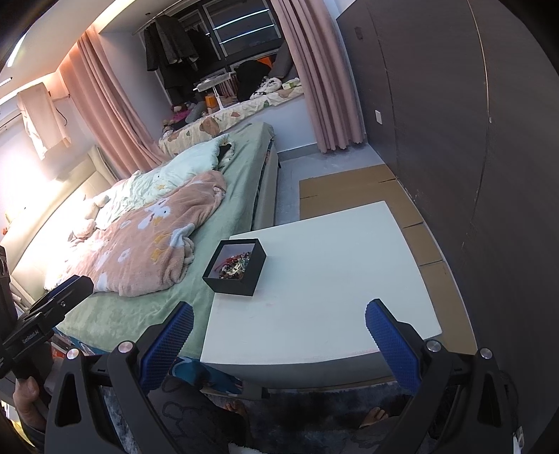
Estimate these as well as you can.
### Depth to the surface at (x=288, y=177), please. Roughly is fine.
Approximately 69 inches

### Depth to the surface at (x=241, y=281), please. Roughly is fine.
Approximately 16 inches

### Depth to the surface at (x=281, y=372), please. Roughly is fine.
Approximately 14 inches

